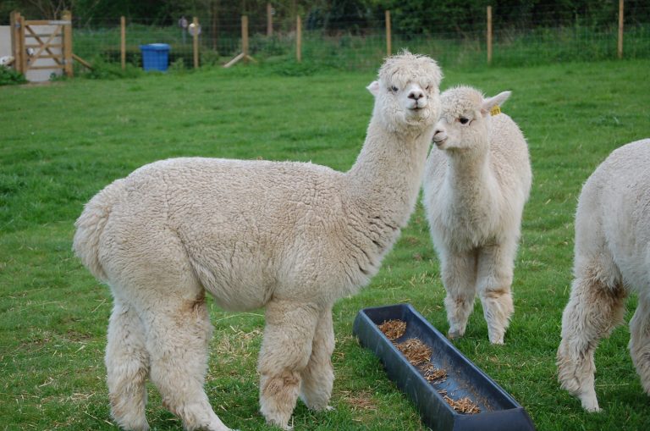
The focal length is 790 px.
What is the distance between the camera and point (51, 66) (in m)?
20.3

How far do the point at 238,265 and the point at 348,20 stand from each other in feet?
71.6

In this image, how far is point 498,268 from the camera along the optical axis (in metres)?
5.80

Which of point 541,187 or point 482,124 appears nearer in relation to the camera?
point 482,124

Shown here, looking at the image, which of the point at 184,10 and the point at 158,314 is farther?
the point at 184,10

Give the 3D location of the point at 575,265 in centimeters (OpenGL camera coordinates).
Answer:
(148, -30, -470)

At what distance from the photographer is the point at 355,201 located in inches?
173

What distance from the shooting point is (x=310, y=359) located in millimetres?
4492

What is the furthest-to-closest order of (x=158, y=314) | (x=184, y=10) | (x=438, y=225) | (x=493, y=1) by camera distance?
(x=184, y=10) → (x=493, y=1) → (x=438, y=225) → (x=158, y=314)

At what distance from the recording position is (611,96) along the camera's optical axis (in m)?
13.1

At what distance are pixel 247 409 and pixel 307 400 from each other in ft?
1.20

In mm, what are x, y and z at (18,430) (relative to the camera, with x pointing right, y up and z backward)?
(-1685, -1180, -4355)

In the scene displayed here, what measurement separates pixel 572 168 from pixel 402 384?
5.95 m

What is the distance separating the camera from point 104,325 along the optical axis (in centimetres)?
624

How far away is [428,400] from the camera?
4344 millimetres

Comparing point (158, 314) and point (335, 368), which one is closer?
point (158, 314)

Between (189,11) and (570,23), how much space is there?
61.5ft

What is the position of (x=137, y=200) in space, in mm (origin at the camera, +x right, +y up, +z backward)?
(-981, 80, -4152)

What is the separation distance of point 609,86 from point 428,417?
35.7ft

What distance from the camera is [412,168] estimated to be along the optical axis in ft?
14.2

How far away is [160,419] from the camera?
4.53 metres

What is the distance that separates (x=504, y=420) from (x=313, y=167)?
1.74m

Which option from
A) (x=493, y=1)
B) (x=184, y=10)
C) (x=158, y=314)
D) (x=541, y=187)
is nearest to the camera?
(x=158, y=314)
